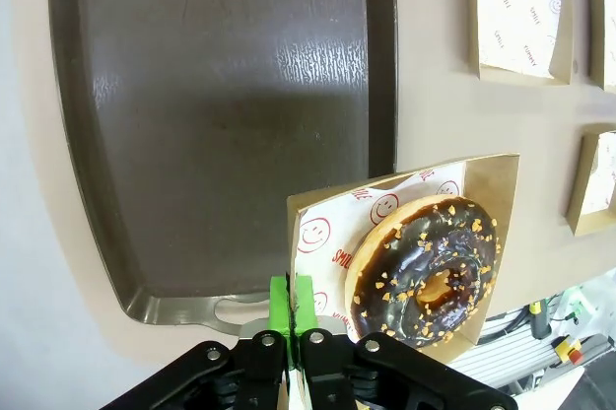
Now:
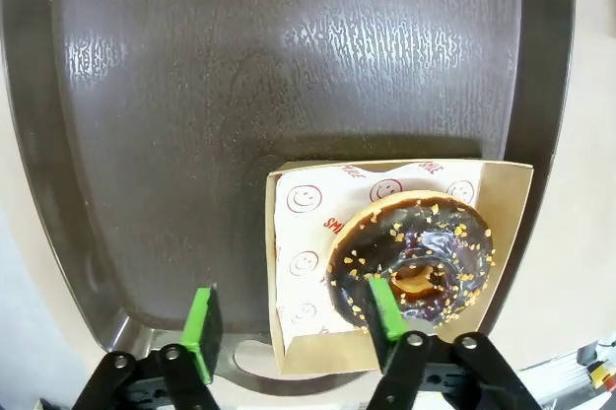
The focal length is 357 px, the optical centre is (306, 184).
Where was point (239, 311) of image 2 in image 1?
[216, 280]
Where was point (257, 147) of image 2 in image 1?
[217, 174]
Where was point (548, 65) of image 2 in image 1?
[386, 108]
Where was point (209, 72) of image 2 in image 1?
[187, 135]
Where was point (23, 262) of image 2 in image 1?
[67, 261]
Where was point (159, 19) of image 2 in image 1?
[156, 107]
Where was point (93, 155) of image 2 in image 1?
[121, 185]
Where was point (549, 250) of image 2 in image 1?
hidden
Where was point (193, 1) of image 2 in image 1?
[174, 97]
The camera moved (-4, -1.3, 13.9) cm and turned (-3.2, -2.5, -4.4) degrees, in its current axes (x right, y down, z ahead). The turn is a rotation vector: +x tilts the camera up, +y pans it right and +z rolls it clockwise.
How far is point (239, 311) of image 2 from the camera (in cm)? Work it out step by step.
In image 1: (216, 280)
Lens distortion: too large to triangulate
Estimated depth ~ 22.9 cm
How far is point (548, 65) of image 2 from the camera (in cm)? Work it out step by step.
In image 1: (386, 108)
Lens distortion: too large to triangulate
Estimated depth ~ 14.9 cm
